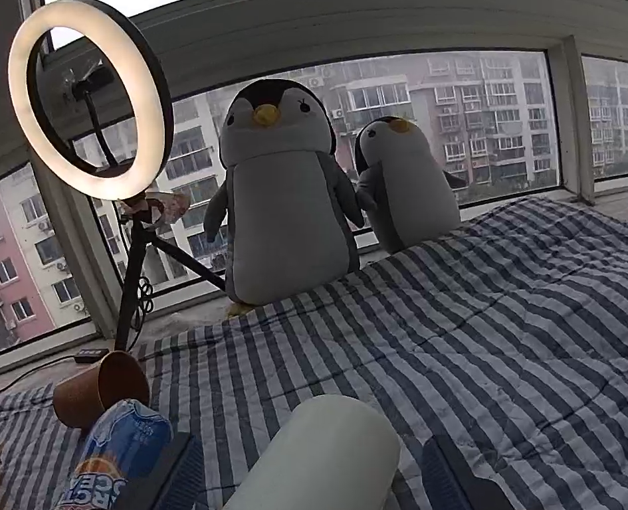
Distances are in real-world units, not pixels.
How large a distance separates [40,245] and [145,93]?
1.257ft

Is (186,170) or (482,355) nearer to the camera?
(482,355)

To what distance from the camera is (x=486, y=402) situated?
253 mm

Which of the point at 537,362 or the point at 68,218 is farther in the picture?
the point at 68,218

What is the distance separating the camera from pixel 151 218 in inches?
18.44

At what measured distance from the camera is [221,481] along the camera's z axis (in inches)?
9.66

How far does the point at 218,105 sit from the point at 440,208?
0.339 metres

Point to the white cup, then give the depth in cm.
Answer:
[312,500], 14.8 cm

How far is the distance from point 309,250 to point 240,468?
0.963 ft

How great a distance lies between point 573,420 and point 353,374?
181 mm

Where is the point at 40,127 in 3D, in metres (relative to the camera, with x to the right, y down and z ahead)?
(-0.338, -0.178, 0.418)

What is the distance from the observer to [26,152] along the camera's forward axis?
0.482 m

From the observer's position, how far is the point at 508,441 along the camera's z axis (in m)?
0.218

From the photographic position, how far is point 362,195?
1.761 ft

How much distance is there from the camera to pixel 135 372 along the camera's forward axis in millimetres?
350

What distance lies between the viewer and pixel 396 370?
0.320 m

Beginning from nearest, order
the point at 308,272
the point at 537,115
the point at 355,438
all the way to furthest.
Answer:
1. the point at 355,438
2. the point at 308,272
3. the point at 537,115

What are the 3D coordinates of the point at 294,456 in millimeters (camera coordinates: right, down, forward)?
(-9, 91, 171)

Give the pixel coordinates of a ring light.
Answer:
(90, 111)

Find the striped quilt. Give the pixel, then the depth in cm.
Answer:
(608, 377), 23.2 cm
